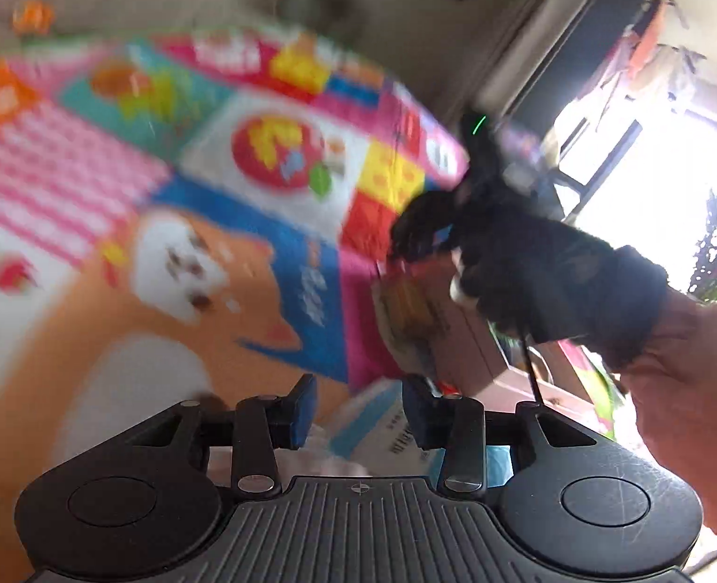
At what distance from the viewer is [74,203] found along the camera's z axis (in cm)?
20.0

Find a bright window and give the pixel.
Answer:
(663, 165)

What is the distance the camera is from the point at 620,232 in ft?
6.805

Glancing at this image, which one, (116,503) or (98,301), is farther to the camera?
(98,301)

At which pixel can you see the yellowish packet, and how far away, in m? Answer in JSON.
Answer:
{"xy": [405, 311], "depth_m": 0.358}

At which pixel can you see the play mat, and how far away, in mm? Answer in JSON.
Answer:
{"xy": [227, 287], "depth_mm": 247}

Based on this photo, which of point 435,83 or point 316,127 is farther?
point 435,83

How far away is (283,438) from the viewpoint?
0.093 m

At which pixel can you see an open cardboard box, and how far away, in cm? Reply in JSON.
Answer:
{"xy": [471, 348], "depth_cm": 30.8}

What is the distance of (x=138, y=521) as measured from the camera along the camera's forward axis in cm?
4.4

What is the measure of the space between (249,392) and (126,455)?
0.137 metres

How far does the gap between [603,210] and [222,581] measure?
3.035m

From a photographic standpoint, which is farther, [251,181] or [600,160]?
[600,160]

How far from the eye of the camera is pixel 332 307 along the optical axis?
1.009 ft

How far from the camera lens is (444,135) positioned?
24.68 inches

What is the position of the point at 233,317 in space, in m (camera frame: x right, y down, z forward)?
(-0.085, 0.018, 0.230)

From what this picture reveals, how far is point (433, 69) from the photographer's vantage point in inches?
43.10

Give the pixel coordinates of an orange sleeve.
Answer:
(682, 391)

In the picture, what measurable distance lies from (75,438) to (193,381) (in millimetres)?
77

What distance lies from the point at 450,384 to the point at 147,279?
26.8 centimetres

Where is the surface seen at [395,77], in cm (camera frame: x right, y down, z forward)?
(13.6, -79.3, 112.8)

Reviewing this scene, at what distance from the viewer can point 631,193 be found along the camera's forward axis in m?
2.031
